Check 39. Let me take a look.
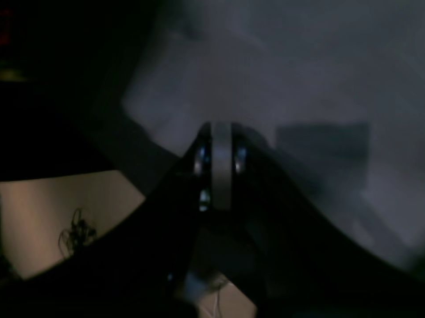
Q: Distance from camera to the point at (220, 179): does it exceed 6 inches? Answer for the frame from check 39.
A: No
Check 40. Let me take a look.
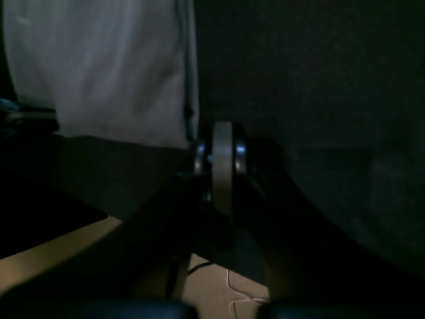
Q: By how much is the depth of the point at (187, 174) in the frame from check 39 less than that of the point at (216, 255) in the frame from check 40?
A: 5.0 inches
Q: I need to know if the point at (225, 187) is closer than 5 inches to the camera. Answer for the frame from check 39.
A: Yes
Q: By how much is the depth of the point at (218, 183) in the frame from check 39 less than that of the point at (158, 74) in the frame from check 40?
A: 3.1 inches
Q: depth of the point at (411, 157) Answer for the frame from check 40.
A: 5.0 inches
